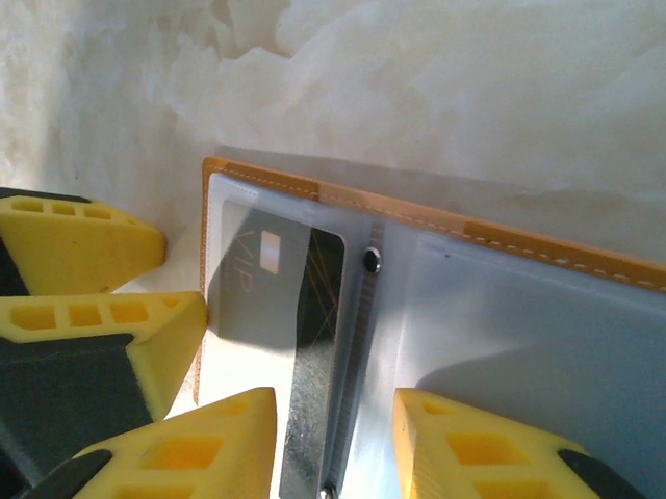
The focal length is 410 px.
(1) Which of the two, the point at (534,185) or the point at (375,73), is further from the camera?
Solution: point at (375,73)
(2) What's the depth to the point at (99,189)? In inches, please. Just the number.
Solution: 8.5
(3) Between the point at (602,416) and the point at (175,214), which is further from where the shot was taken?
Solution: point at (175,214)
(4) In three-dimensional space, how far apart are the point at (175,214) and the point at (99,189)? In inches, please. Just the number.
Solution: 2.9
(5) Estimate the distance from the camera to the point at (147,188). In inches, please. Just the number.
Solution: 7.3
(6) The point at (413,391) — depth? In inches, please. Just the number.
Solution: 3.4
